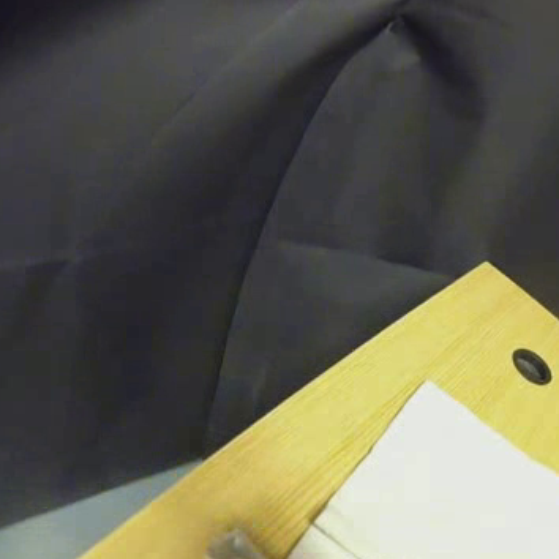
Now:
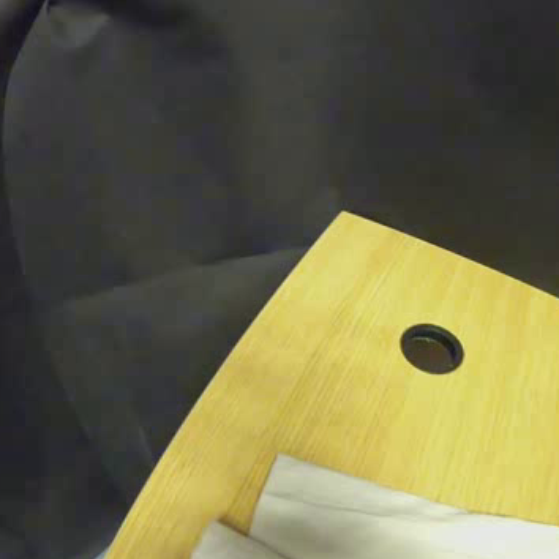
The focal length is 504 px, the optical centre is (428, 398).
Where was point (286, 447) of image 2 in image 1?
[430, 381]
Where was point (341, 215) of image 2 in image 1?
[485, 264]
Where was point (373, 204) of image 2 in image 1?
[509, 264]
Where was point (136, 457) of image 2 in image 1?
[246, 391]
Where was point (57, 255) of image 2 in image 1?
[300, 206]
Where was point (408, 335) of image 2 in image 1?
[517, 353]
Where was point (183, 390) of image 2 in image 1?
[309, 353]
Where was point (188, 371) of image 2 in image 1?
[323, 338]
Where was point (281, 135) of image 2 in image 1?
[480, 193]
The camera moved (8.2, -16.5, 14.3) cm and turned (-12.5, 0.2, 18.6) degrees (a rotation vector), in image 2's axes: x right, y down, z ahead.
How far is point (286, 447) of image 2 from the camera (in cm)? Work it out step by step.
Match in image 1: (430, 381)
Lens distortion: too large to triangulate
Depth by eye ≈ 35.5 cm
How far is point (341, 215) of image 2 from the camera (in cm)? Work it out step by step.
Match in image 1: (485, 264)
Lens distortion: too large to triangulate
Depth by eye ≈ 52.8 cm
